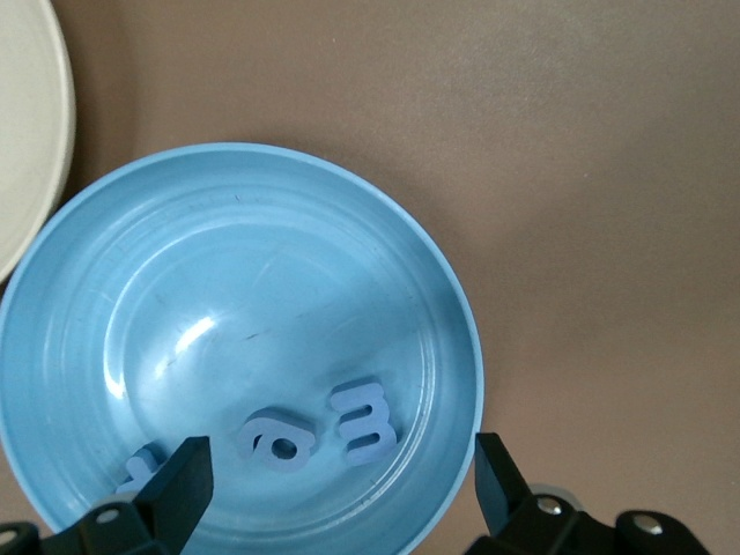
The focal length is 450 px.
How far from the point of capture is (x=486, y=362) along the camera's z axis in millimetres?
208

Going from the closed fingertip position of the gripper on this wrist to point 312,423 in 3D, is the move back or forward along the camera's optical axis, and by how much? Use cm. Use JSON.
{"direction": "forward", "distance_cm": 4.3}

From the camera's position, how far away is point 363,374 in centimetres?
20.4

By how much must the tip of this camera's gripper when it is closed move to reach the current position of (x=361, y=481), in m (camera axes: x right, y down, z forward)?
(0.006, 0.034, 0.043)

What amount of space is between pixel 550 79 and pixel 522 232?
67 mm

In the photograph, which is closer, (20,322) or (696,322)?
(20,322)

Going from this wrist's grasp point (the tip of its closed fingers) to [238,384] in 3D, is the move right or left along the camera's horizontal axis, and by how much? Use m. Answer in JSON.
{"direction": "left", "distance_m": 0.050}

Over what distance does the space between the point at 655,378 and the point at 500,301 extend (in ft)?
0.277

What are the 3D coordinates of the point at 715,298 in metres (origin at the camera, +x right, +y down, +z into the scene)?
(0.159, 0.009, 0.206)

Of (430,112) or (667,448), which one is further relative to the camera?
(667,448)

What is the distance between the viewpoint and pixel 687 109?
0.195 meters

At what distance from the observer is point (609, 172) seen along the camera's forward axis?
198 mm

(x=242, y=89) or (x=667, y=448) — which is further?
(x=667, y=448)

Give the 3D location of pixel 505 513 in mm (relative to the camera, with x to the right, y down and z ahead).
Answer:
(34, 59, 112)

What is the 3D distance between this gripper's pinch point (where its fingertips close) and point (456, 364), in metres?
0.058

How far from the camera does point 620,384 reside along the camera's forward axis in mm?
210

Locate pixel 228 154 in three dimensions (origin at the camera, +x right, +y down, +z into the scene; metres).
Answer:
(-0.056, -0.049, 0.173)

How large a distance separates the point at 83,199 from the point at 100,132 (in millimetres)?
43

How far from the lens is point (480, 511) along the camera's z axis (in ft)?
0.714

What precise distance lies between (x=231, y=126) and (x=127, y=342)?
4.24 inches

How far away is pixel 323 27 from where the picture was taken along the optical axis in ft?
0.621

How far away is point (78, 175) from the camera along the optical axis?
0.195 m

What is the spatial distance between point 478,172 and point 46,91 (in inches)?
7.35

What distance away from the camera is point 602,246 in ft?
0.663

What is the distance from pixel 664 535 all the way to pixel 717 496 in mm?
177
